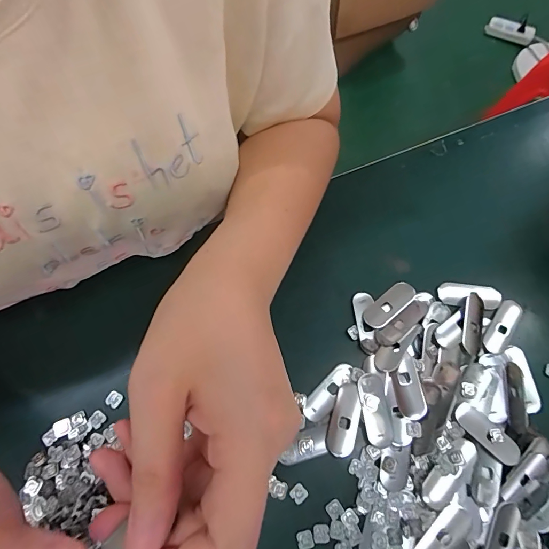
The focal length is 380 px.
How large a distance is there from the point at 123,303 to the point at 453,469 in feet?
0.88

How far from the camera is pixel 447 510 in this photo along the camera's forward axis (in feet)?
0.81

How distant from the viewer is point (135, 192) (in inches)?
8.55

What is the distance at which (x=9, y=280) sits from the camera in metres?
0.23

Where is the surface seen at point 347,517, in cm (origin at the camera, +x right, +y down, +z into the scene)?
(4.9, 16.1, 25.4)

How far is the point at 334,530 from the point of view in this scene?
0.25 m

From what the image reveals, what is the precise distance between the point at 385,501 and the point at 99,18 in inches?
12.37

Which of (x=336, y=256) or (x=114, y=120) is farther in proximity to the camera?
(x=336, y=256)

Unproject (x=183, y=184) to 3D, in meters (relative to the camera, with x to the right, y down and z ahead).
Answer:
(-0.054, -0.054, 0.228)

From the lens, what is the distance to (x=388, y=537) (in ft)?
0.81

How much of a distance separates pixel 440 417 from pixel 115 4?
30.4 cm

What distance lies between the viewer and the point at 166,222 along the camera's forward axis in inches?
9.86

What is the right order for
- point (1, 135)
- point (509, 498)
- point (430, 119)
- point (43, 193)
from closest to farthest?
point (1, 135) < point (43, 193) < point (509, 498) < point (430, 119)

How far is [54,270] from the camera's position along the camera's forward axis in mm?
246

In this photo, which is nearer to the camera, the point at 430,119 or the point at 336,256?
the point at 336,256

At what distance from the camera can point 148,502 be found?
0.14 meters

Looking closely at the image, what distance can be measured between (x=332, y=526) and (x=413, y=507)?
54 mm

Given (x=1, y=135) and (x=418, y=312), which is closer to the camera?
(x=1, y=135)

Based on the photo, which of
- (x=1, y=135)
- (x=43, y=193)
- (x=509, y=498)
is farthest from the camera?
(x=509, y=498)

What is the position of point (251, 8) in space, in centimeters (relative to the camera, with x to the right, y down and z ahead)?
(-1.2, -14.1, 20.3)

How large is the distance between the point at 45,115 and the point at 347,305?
23.5cm

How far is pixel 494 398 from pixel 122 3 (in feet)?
1.08

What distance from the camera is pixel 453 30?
155.8 centimetres
